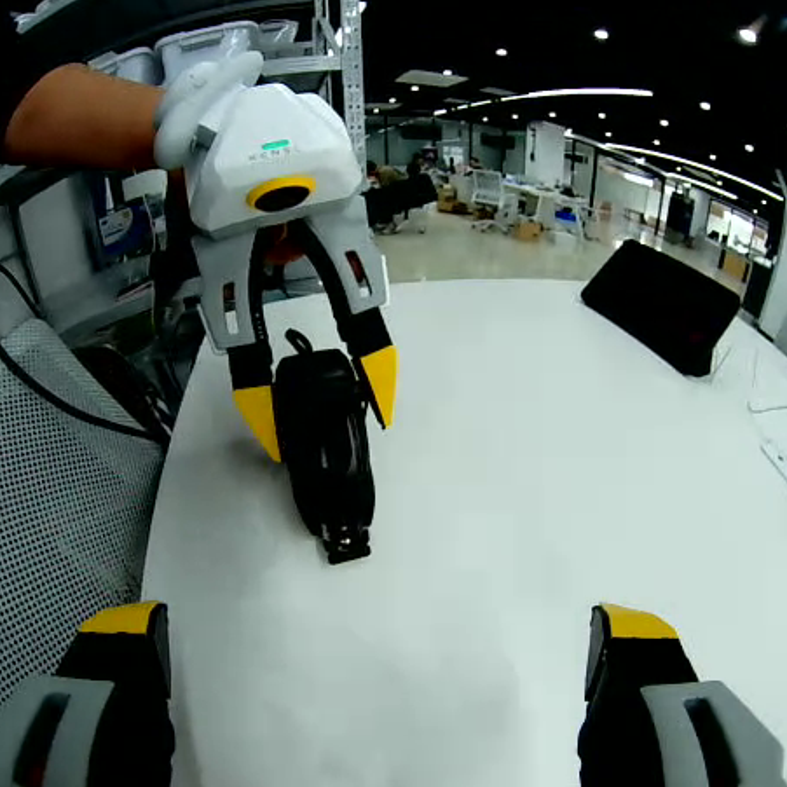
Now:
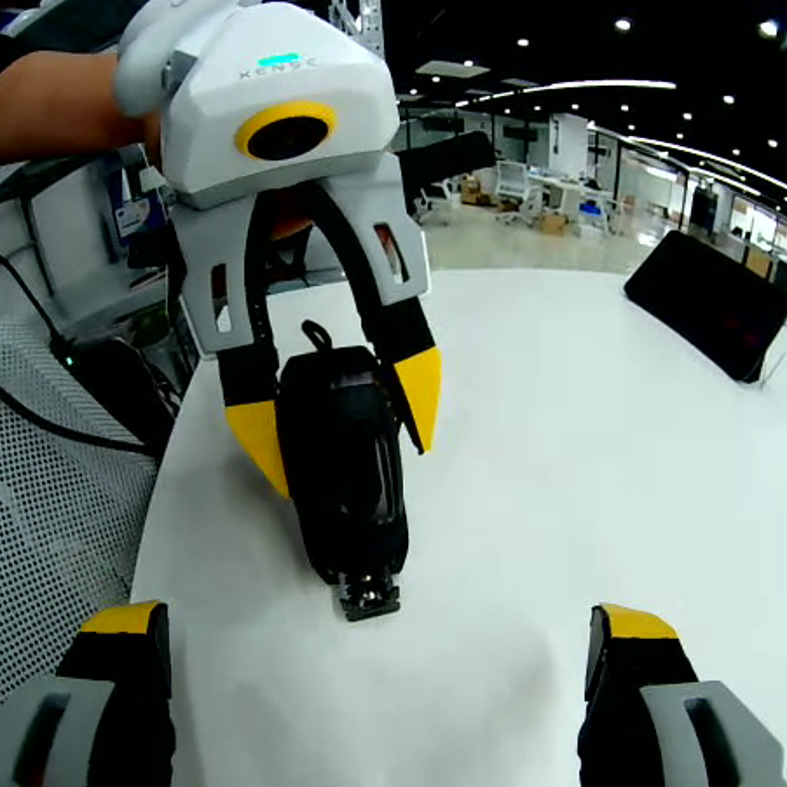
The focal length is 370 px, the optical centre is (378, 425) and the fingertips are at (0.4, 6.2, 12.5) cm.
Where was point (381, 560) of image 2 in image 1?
[355, 514]
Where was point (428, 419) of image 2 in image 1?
[388, 401]
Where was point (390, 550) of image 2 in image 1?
[361, 504]
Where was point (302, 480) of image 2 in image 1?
[292, 447]
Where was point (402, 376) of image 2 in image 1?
[367, 367]
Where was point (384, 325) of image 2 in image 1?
[353, 329]
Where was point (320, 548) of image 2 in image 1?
[306, 500]
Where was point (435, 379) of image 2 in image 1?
[392, 370]
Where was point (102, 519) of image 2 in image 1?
[111, 500]
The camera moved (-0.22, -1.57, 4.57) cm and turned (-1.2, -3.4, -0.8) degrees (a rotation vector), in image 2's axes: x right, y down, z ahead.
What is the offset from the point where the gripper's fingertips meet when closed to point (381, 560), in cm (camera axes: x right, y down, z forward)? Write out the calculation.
Match in image 1: (355, 514)
Lens distortion: too large to triangulate
Depth ≈ 14.4 cm
Right of the camera ≈ 0.1 cm
Down from the camera ≈ 5.5 cm
Offset = (right, down, depth) - fingertips = (0.1, 5.5, 14.4) - (0.4, 6.2, 12.5) = (-0.3, -0.7, 1.9) cm
Between the fingers? no
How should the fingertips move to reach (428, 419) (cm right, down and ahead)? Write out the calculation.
Match in image 1: (388, 401)
Lens distortion: small
With the camera's turn undone = (388, 401) rotated by (1.2, 3.4, 0.8) degrees = (410, 393)
Disparity in y = 393 - 419 = -26 px
Pixels from centre = 393 - 425 = -32 px
Depth = (focal length × move down - pixels from centre × move ahead) / disparity = (370 × (-1.57) - (-32) × 4.57) / (-26) = (-580.9 - (-146.24)) / (-26) = -434.66 / (-26) = 16.7 cm
Right of the camera = (x - centre x) × depth / focal length = (428 - 378) × 16.7 / 370 = 2.3 cm
Down from the camera = (y - centre y) × depth / focal length = (419 - 425) × 16.7 / 370 = -0.3 cm
Offset = (right, down, depth) - fingertips = (2.3, -0.3, 16.7) - (0.4, 6.2, 12.5) = (1.9, -6.5, 4.2) cm
Between the fingers? no
